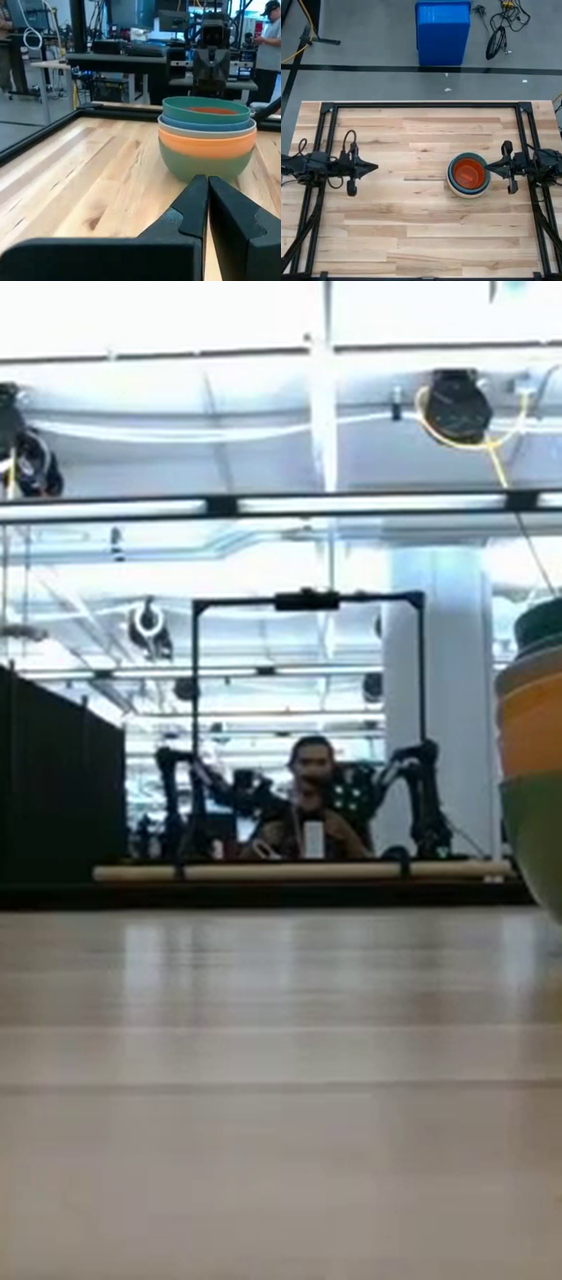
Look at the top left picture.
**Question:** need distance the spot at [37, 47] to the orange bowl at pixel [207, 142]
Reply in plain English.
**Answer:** roughly 421.8 cm

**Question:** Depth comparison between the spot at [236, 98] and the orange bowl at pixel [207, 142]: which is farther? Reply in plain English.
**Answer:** The spot at [236, 98], it's more distant.

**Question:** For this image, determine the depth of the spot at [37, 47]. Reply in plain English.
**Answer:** 402.6 cm from the camera.

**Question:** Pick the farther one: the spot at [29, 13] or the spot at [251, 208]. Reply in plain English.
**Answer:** The farther one is the spot at [29, 13].

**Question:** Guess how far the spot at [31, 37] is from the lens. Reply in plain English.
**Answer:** It's roughly 405.8 cm from the lens.

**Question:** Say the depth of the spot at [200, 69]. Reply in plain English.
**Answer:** 50.6 cm.

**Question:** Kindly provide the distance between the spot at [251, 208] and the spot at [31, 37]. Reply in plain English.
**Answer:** Roughly 456.4 cm.

